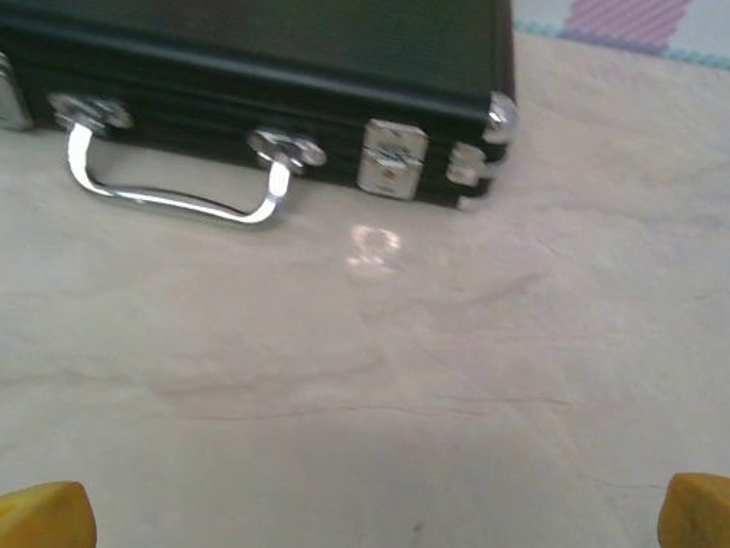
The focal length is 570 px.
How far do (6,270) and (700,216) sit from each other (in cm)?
35.9

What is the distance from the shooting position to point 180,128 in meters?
0.278

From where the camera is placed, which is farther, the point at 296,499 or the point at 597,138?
the point at 597,138

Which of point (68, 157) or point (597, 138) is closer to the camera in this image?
point (68, 157)

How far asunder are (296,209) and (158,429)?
0.127 metres

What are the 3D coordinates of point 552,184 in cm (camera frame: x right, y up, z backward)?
(10.7, 5.1, -32.7)

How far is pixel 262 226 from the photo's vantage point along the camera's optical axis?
277 mm

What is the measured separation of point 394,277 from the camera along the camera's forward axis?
0.269 meters

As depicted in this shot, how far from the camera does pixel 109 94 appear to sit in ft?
0.881

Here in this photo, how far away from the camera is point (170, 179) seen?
288 mm

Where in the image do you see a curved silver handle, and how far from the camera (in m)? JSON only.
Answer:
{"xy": [171, 196], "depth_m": 0.270}

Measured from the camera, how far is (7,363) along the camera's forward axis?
21.7 centimetres

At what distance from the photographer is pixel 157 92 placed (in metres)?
0.264

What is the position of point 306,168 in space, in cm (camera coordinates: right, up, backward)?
(-2.9, 5.2, -28.4)

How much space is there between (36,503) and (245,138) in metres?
0.219

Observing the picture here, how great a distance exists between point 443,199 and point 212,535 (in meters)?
0.184

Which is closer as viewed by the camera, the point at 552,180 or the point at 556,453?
the point at 556,453

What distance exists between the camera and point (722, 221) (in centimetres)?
32.7
